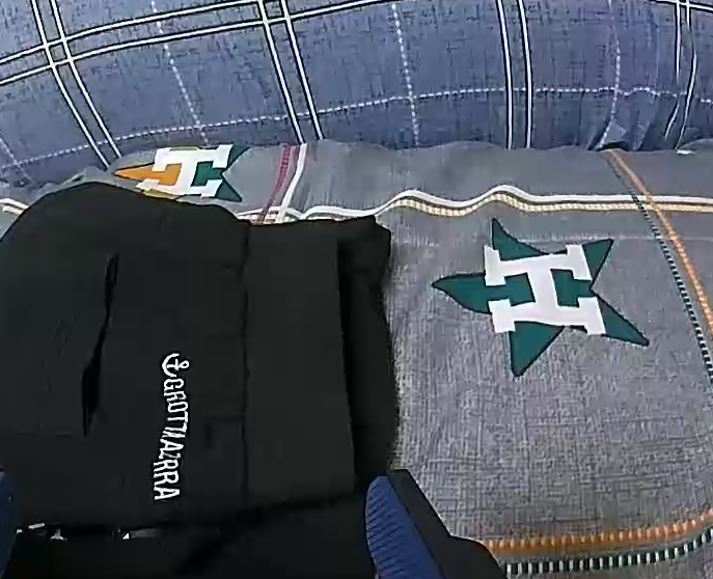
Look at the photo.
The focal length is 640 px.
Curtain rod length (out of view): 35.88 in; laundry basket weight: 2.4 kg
I want to know how far the spot at pixel (652, 162) is from the bed located at (637, 528).
Answer: 28.3 centimeters
nearer the camera? the spot at pixel (421, 128) or the bed located at (637, 528)
Answer: the bed located at (637, 528)
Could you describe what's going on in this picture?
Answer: A folded black item with white lettering and a small anchor design lies on grey fabric decorated with stars and the letter H. Behind it is blue plaid fabric with white lines. Dark blue and black gripper tips show at the lower edges of the view.
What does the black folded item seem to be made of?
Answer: Fabric
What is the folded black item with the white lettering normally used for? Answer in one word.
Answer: Wearing
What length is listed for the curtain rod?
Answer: The curtain rod's length is listed as 35.88 in.
I'd like the distance from the camera to the spot at pixel (652, 162).
Answer: 41.5 centimeters
For the log: distance between the spot at pixel (165, 361) and the spot at pixel (421, 128)?
Answer: 28.8 centimeters
